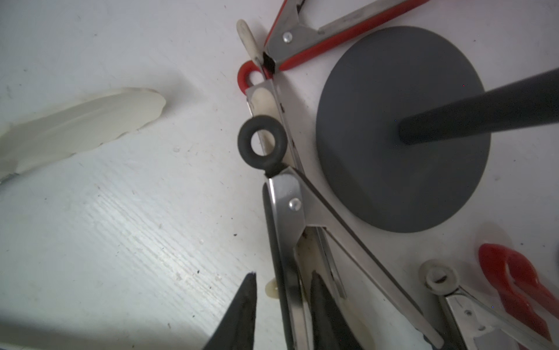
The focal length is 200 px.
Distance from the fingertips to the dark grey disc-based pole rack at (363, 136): 0.105 m.
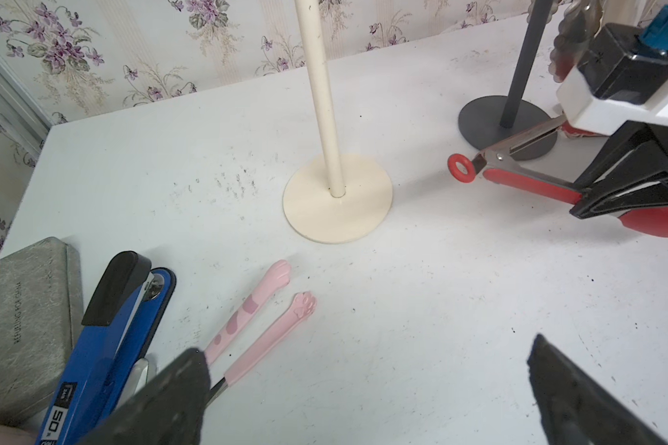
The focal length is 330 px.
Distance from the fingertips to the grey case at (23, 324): 0.378 m.
